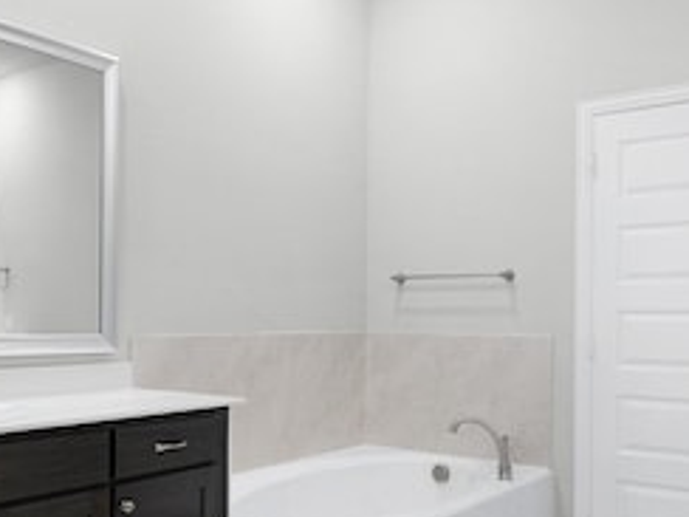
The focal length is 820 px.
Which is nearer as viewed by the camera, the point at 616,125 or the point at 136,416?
the point at 136,416

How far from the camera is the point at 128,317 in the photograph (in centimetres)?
296

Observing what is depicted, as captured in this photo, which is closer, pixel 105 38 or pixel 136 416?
pixel 136 416

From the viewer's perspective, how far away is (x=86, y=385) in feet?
9.12

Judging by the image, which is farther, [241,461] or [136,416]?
[241,461]

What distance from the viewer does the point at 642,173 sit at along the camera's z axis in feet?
11.0

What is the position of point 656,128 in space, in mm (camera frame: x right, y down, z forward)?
(1262, -514, 3332)

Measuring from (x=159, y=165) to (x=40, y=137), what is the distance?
0.50 metres

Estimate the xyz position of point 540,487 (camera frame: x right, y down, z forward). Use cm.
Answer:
(83, 97, 336)

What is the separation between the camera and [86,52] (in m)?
2.84

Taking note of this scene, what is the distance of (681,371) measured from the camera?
10.5ft

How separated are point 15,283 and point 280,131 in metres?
1.46

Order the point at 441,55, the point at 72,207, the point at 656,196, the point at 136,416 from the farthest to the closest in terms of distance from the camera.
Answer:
the point at 441,55
the point at 656,196
the point at 72,207
the point at 136,416

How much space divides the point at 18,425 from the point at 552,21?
110 inches

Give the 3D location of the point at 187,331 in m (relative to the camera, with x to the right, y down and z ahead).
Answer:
(-0.60, 0.29, 3.18)

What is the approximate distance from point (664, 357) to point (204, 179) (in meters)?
1.98

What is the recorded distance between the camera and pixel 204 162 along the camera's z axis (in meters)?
3.32

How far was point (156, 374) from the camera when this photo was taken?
302 cm

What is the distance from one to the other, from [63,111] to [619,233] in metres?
2.19

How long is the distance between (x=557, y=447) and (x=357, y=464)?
879mm

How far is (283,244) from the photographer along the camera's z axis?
3.67m

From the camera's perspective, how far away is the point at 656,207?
3.30 meters

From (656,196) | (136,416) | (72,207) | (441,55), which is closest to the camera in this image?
(136,416)
